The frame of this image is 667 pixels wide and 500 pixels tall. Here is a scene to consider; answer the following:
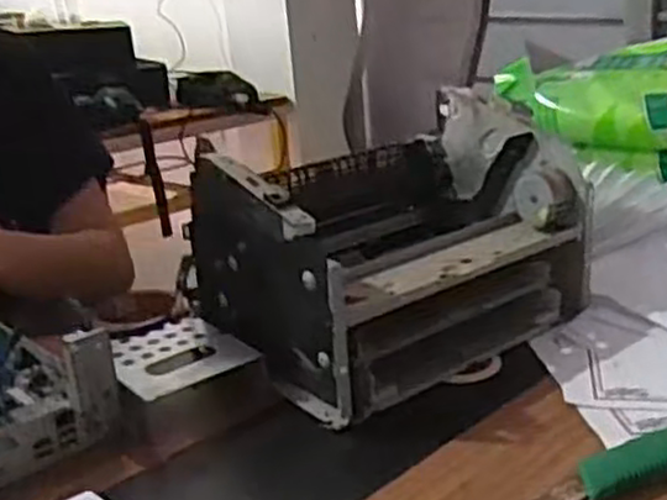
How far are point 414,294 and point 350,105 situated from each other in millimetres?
1628

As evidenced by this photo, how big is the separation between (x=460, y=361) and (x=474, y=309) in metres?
0.045

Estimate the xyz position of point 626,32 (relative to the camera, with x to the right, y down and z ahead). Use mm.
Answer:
(668, -496, 1970)

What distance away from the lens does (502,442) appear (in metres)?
0.615

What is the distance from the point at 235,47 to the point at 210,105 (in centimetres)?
69.8

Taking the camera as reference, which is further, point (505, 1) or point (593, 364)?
point (505, 1)

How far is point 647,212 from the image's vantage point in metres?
0.941

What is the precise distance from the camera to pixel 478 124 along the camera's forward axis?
879 millimetres

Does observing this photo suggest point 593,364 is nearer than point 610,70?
Yes

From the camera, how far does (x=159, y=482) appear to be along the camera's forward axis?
701 millimetres

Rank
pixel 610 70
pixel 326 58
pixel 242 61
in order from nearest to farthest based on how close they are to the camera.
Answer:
pixel 610 70, pixel 326 58, pixel 242 61

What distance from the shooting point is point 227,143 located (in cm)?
225.5

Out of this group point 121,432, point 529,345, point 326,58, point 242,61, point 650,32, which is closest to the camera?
point 121,432

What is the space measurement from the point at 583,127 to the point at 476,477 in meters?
0.572

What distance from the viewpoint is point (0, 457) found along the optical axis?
635mm

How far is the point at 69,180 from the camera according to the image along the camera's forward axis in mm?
1578

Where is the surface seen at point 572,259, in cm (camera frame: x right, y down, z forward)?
(21.7, 0.9, 78.7)

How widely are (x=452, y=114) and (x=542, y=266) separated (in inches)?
8.46

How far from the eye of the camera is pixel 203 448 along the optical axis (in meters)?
0.713

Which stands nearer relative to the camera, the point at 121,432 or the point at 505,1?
the point at 121,432

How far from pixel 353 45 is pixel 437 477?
1782 millimetres

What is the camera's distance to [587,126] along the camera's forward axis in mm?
1017

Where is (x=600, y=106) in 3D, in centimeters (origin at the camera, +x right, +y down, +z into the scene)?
(31.2, -16.7, 100.9)
